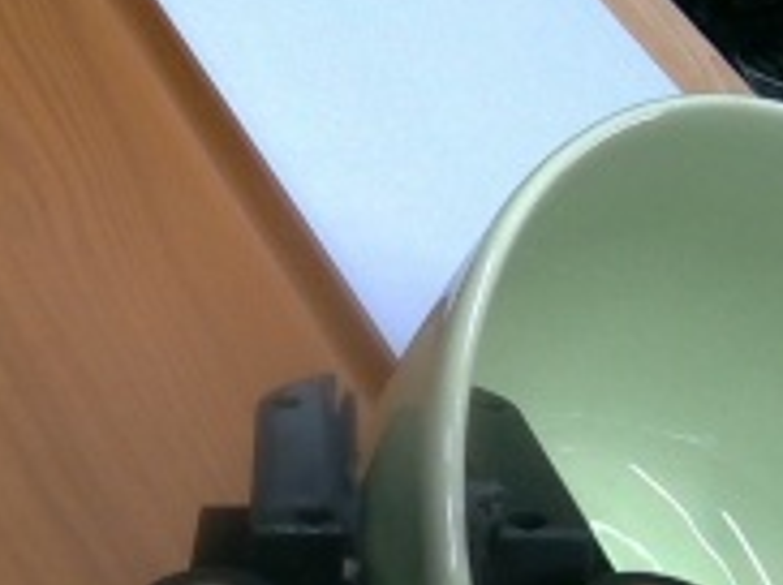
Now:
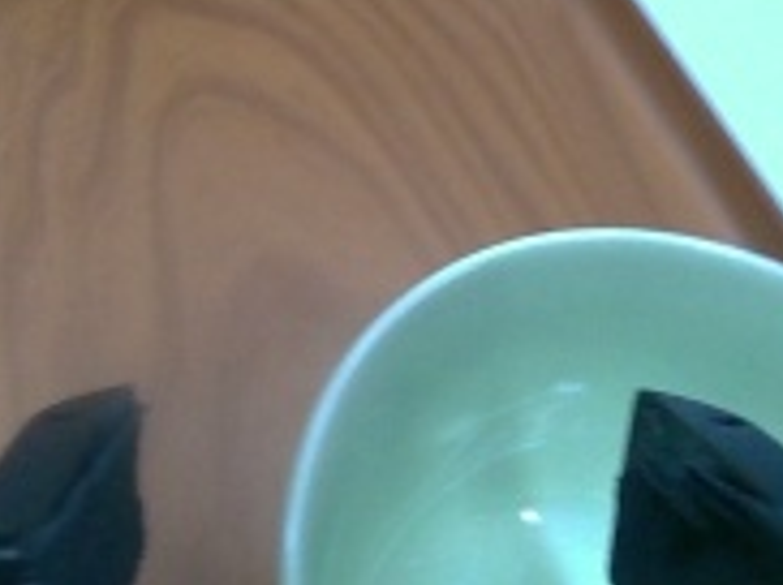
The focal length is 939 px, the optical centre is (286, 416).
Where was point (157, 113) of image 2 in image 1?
out of view
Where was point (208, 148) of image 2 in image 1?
out of view
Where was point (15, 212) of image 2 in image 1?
out of view
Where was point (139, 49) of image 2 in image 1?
out of view
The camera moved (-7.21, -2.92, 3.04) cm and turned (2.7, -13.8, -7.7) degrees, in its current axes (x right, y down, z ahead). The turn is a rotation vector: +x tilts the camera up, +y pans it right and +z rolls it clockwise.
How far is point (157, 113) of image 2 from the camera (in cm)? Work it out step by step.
Same point in image 1: out of view, so can't triangulate
Depth by eye ≈ 22.3 cm
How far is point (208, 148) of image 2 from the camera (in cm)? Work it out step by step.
Same point in image 1: out of view, so can't triangulate
Depth by eye ≈ 22.0 cm
